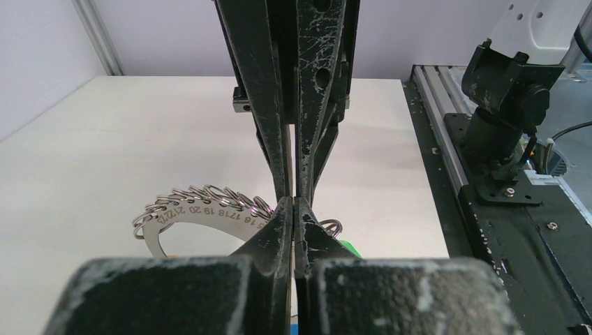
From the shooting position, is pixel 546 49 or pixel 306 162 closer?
pixel 306 162

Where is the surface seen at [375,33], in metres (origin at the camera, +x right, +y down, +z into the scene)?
(0.164, -0.290, 0.634)

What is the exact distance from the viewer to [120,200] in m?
0.398

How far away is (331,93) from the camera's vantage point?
18.3 centimetres

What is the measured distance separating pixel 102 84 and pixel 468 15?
31.09 inches

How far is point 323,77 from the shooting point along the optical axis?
0.473ft

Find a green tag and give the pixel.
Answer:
(350, 247)

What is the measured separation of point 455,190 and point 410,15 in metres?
0.398

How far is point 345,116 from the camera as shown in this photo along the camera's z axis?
20.91 inches

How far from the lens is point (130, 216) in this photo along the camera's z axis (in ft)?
1.235

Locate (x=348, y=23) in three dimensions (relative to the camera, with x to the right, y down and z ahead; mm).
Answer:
(27, -79, 161)

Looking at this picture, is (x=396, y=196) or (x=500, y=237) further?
(x=396, y=196)

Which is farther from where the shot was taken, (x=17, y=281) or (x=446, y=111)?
(x=446, y=111)

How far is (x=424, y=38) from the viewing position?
631mm

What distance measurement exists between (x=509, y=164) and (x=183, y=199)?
415 millimetres

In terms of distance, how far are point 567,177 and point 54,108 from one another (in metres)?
0.868

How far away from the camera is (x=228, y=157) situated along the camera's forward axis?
0.456 metres

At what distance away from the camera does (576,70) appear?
61.1 centimetres
